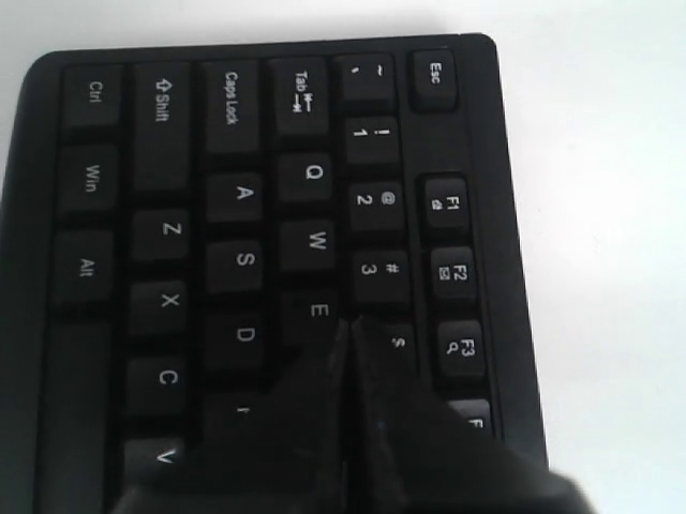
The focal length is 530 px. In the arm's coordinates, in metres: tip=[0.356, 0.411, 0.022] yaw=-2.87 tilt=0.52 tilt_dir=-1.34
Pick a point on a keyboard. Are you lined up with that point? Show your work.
Keyboard: pixel (237, 193)
Where the gripper would land: (345, 378)
Error right in the image ≈ -0.030 m
Error up in the image ≈ 0.048 m
Image right, in the arm's axes = (cos(yaw), sin(yaw)) = (cos(-2.87), sin(-2.87)) = (-0.963, -0.268)
Image up, in the arm's axes = (-sin(yaw), cos(yaw)) = (0.268, -0.963)
Move = error right × image right + error up × image up = -0.030 × (-0.963, -0.268) + 0.048 × (0.268, -0.963) = (0.042, -0.038) m
Goal = tip + move = (0.356, 0.411) + (0.042, -0.038) = (0.398, 0.373) m
Length of the move = √(0.042² + (-0.038)²) = 0.057 m
Lined up (within 0.02 m)? 0.057 ≥ 0.02, so no
